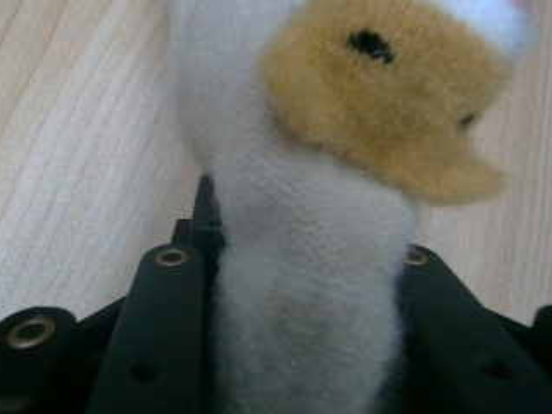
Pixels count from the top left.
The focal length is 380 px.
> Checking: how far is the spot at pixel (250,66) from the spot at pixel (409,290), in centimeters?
5.2
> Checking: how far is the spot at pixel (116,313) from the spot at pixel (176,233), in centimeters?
2.9
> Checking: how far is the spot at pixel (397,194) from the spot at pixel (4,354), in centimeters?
6.9
